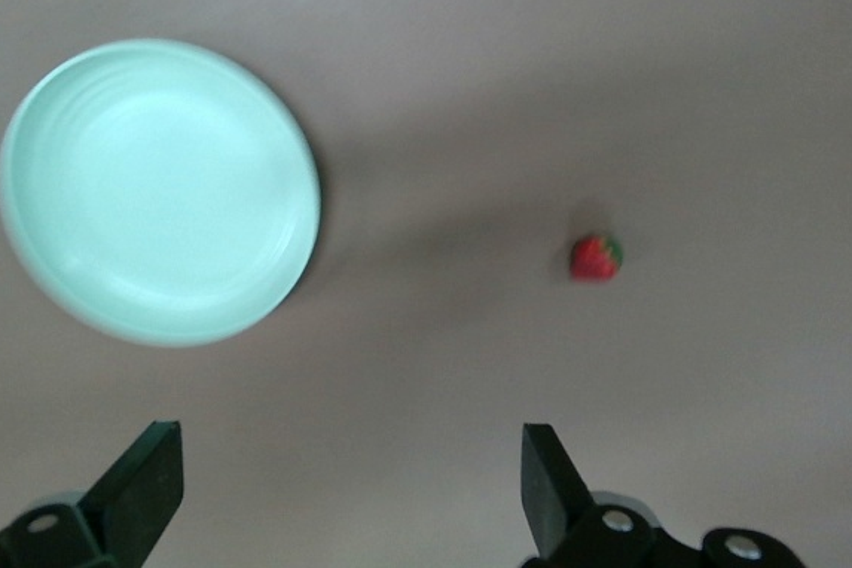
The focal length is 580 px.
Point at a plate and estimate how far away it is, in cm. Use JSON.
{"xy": [266, 152], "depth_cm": 37.3}
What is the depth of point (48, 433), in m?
0.44
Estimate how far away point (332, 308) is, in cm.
41.5
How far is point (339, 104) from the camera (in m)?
0.37
